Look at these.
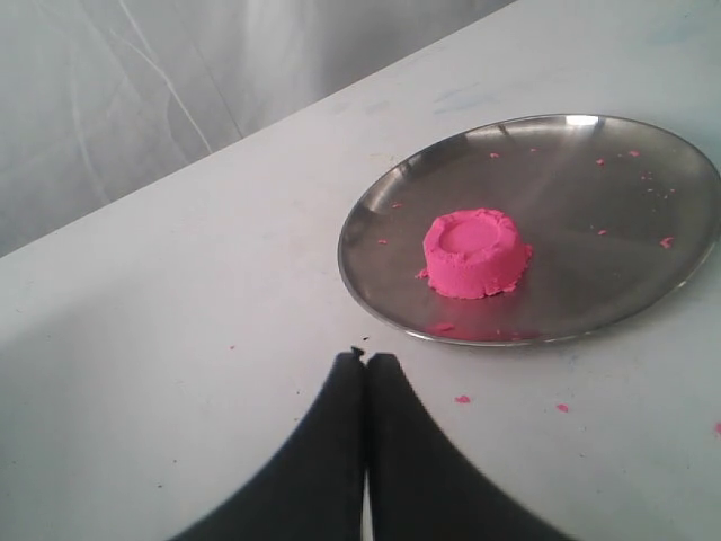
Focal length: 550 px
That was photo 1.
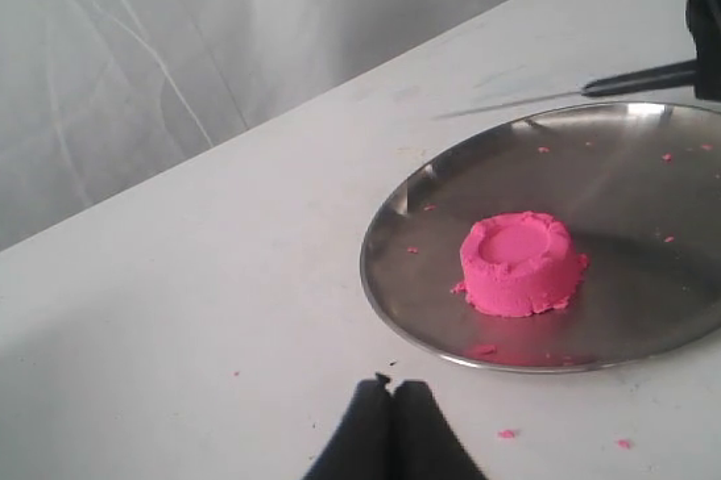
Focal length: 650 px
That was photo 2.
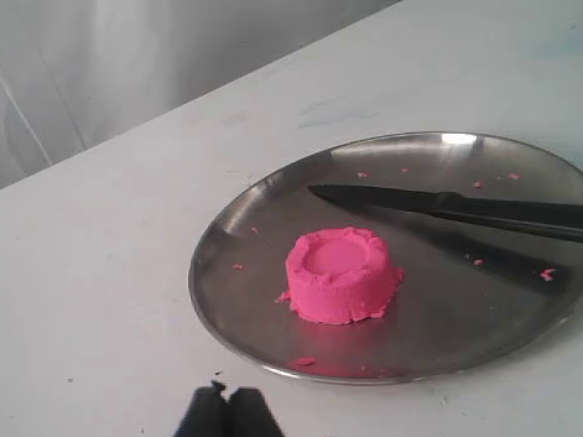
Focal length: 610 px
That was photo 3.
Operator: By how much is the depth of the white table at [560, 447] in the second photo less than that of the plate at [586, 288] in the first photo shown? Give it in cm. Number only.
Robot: 4.8
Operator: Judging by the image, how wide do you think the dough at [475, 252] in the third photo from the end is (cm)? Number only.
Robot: 6.7
